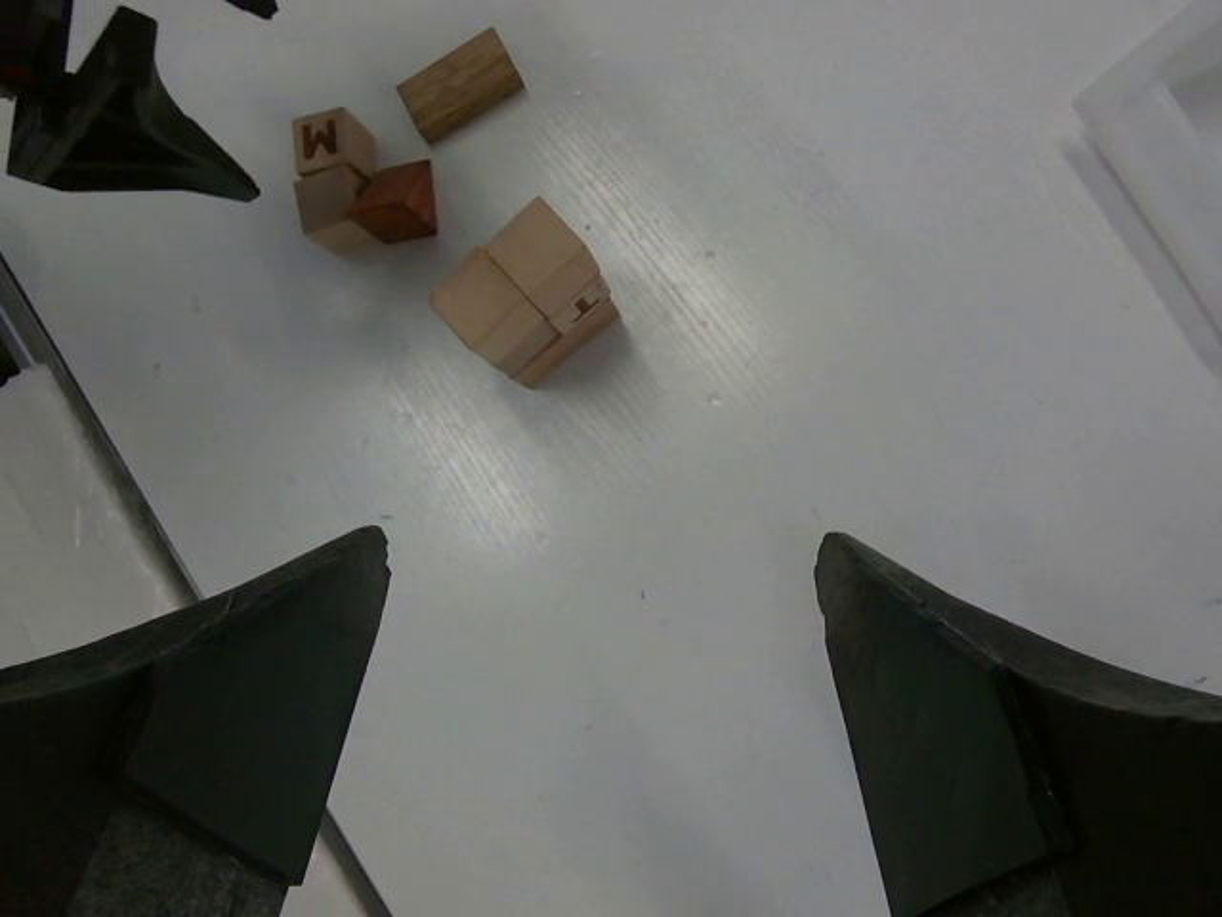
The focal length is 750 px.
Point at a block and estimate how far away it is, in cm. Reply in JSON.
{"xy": [478, 75], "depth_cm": 37.8}
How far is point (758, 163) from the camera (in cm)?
36.5
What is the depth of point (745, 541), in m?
0.352
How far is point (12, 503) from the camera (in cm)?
41.7
